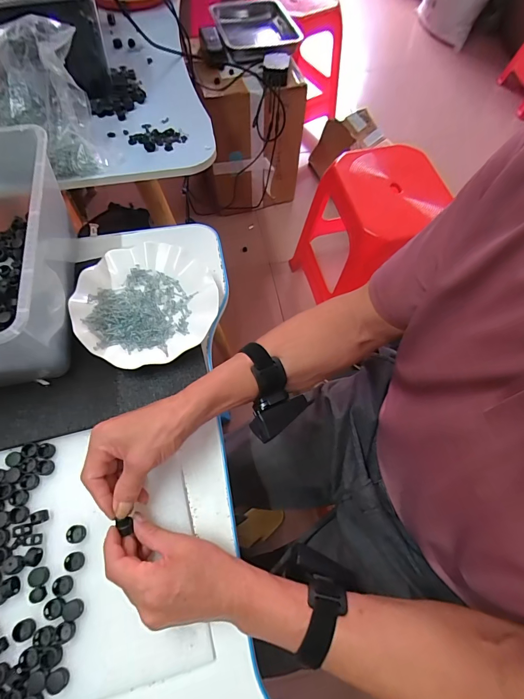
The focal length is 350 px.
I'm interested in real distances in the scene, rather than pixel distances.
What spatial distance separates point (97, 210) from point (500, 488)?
1.565m

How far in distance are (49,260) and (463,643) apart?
62.5 cm

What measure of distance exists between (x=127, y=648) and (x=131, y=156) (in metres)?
0.614

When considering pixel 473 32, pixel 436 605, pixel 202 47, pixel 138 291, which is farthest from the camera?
pixel 473 32

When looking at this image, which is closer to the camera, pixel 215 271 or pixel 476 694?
pixel 476 694

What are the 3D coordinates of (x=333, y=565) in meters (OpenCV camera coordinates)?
(0.077, 0.231, 0.378)

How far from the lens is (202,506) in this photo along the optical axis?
0.399m

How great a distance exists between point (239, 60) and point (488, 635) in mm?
1349

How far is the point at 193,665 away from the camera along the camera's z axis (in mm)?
338

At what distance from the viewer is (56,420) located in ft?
1.371

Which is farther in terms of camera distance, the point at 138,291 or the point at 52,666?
the point at 138,291

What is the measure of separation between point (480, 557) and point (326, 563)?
0.480 ft

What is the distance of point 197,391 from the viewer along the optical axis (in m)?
0.371

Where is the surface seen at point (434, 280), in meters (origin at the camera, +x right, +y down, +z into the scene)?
(0.158, -0.063, 0.323)

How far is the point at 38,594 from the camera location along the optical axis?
34.7 centimetres

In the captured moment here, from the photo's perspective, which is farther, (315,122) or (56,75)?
(315,122)

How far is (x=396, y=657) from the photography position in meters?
0.287

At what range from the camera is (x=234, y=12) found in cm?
118.1

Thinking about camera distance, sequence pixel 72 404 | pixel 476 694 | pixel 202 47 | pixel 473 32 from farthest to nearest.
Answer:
1. pixel 473 32
2. pixel 202 47
3. pixel 72 404
4. pixel 476 694

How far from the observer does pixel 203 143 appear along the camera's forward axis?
0.553 m

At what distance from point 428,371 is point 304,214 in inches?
54.10

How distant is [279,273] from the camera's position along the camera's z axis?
52.08 inches

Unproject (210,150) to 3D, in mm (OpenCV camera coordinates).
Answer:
(-79, -306, 542)
